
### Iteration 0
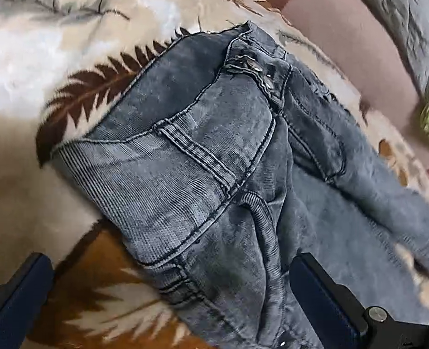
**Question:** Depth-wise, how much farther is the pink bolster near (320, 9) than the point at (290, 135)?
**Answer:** The gap is 28 cm.

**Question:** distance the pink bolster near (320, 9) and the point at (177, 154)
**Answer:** Around 59 cm, point to point.

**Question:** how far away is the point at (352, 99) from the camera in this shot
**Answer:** The depth is 49 cm.

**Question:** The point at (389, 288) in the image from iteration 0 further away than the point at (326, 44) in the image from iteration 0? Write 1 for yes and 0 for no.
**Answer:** 0


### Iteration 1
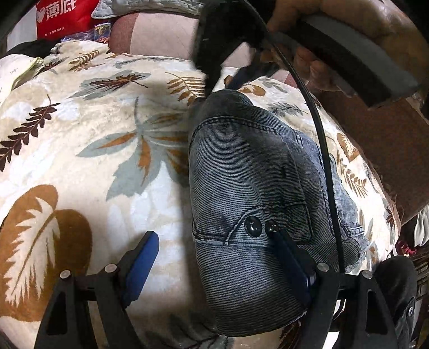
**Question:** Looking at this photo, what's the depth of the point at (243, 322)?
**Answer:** That's 7 cm.

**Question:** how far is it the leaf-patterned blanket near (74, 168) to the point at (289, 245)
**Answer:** About 19 cm.


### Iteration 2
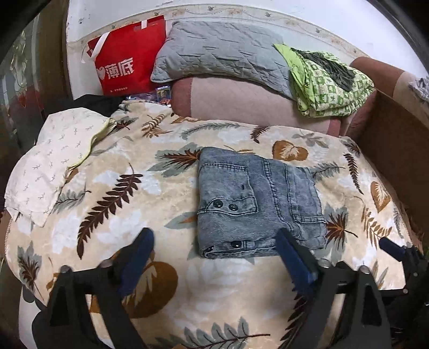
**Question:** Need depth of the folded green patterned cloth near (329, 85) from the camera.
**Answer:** That's 44 cm.

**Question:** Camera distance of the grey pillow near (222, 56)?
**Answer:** Roughly 48 cm from the viewpoint.

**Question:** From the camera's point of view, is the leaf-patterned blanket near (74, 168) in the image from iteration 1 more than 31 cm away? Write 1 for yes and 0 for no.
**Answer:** 0

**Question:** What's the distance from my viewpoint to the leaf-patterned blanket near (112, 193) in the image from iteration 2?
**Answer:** I'd say 29 cm.

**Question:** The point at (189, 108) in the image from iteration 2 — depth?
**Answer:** Its depth is about 62 cm.

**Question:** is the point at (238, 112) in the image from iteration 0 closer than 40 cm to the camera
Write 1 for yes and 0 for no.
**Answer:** 1

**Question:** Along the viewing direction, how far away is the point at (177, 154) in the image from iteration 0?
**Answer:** The depth is 16 cm.

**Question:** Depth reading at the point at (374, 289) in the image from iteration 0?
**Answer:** 26 cm or so.

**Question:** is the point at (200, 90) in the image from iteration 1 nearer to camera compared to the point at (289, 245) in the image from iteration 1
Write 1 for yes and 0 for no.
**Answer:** 0

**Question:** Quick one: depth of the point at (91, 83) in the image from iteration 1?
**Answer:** Somewhere near 23 cm.

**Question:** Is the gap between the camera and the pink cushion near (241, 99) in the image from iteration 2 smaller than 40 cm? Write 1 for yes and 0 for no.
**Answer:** 0

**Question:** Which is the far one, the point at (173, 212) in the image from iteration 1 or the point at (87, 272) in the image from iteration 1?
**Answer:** That's the point at (173, 212) in the image from iteration 1.

